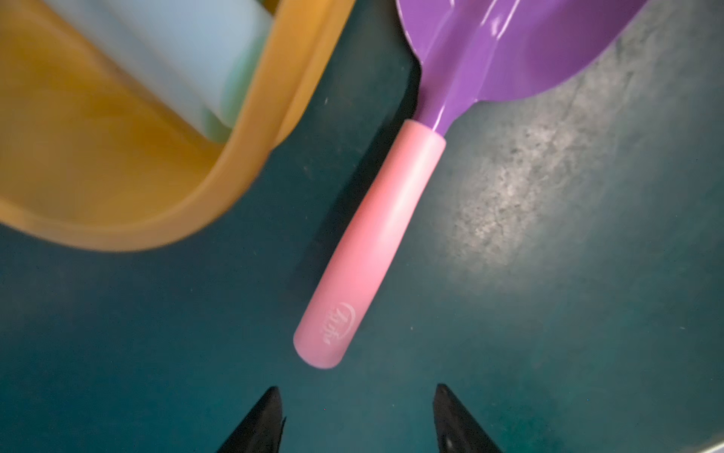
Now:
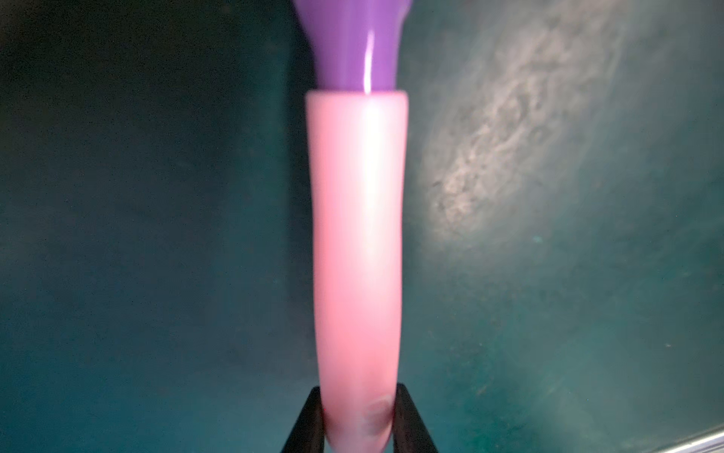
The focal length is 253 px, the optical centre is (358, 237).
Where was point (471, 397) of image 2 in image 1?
[529, 375]
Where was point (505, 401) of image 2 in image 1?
[557, 383]
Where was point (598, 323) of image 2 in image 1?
[626, 309]
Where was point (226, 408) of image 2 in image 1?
[334, 375]
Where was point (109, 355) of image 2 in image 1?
[272, 318]
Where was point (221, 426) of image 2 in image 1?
[323, 394]
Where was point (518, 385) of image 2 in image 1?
[567, 365]
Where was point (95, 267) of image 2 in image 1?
[300, 249]
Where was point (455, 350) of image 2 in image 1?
[519, 327]
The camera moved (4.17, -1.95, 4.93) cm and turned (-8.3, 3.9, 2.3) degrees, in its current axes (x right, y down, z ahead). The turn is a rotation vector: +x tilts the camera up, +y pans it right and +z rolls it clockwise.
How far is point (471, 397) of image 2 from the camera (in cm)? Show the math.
Match in image 1: (529, 375)
Lens distortion: small, but non-square pixels can throw off triangulation
Depth by eye ≈ 11.9 cm
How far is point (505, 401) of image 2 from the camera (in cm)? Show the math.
Match in image 1: (557, 383)
Lens distortion: small, but non-square pixels can throw off triangulation
Depth by eye ≈ 12.2 cm
